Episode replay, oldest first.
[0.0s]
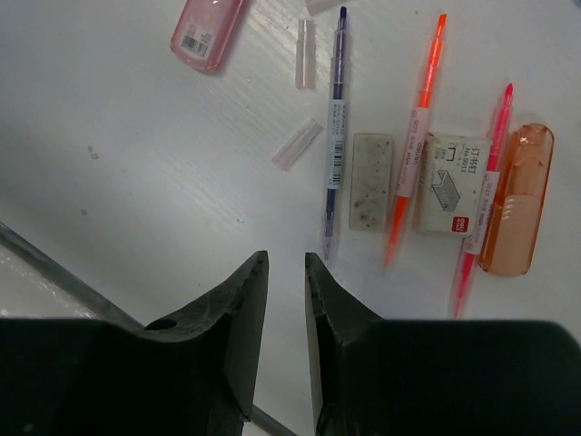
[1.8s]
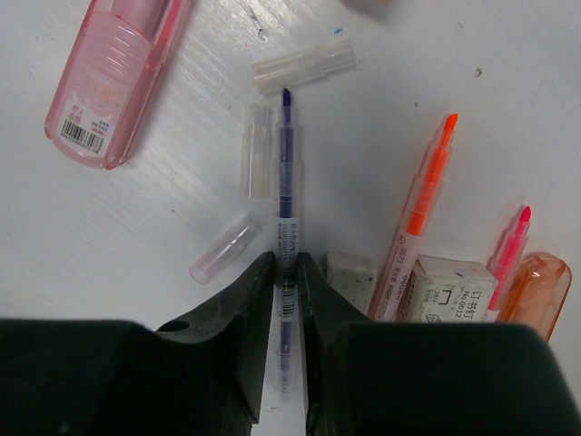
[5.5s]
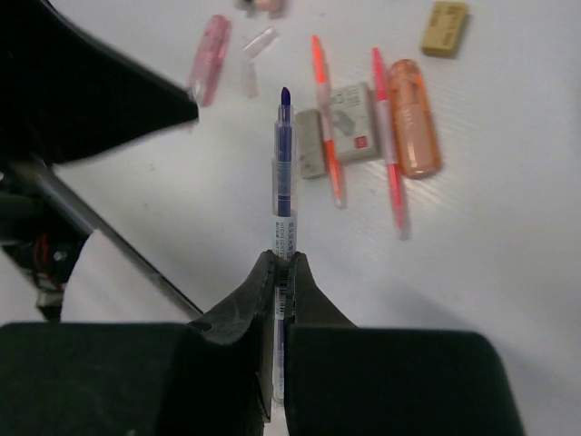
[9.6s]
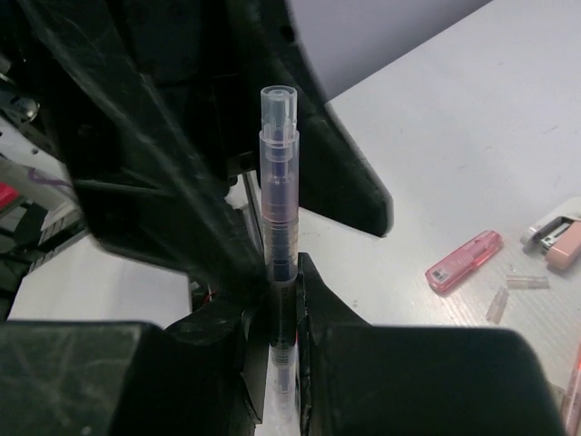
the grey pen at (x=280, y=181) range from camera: 9.2 centimeters
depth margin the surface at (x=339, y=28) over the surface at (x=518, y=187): 23.9 centimeters
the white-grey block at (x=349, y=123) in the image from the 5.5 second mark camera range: 26.0 centimeters
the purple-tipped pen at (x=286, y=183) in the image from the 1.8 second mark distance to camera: 13.6 centimeters
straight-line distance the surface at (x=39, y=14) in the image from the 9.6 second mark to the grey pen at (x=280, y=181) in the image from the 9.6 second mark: 7.6 centimeters
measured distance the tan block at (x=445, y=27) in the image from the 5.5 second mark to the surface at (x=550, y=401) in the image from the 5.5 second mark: 24.4 centimeters
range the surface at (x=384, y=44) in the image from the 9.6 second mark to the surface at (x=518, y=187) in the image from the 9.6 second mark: 40.7 centimeters
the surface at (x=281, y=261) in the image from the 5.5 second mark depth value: 13.0 centimeters
